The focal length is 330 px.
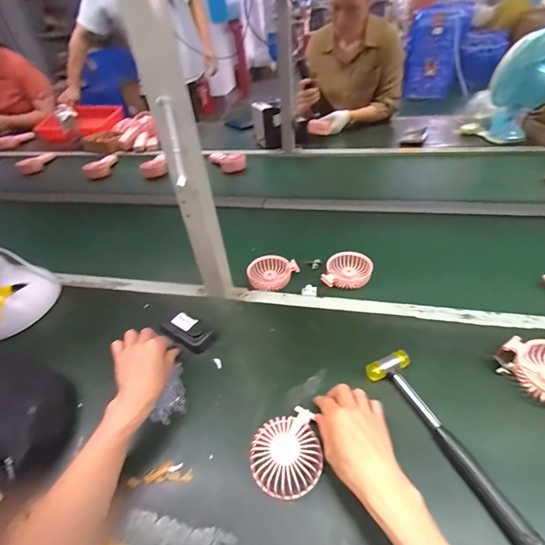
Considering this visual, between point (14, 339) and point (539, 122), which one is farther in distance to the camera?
point (539, 122)

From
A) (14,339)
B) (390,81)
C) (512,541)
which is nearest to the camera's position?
(512,541)

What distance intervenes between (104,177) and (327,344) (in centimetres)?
108.3

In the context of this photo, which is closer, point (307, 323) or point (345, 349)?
point (345, 349)

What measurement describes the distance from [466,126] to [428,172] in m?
0.21

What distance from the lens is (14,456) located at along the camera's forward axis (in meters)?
0.40

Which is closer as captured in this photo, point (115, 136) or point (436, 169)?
point (436, 169)

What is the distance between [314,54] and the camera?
1.32 meters

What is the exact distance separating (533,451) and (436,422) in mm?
116

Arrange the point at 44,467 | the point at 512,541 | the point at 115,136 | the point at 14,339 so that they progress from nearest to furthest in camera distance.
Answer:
the point at 512,541 < the point at 44,467 < the point at 14,339 < the point at 115,136

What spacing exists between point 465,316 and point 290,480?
393mm

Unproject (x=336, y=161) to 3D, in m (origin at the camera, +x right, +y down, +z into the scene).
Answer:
(0.230, -0.400, 1.178)

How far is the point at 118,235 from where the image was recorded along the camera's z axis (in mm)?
1136

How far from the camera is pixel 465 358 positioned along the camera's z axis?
0.48m

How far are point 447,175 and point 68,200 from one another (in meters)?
1.32

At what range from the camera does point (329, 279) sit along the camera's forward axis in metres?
0.65

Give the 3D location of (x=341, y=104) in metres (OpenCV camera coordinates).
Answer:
(0.301, -0.728, 1.412)

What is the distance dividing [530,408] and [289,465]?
32.4cm

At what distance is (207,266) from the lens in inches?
24.13

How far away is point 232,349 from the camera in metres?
0.54

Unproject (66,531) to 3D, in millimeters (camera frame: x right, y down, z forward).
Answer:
(-225, 284, 357)

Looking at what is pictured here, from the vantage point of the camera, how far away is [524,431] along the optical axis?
0.41 metres

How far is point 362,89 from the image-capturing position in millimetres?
1371
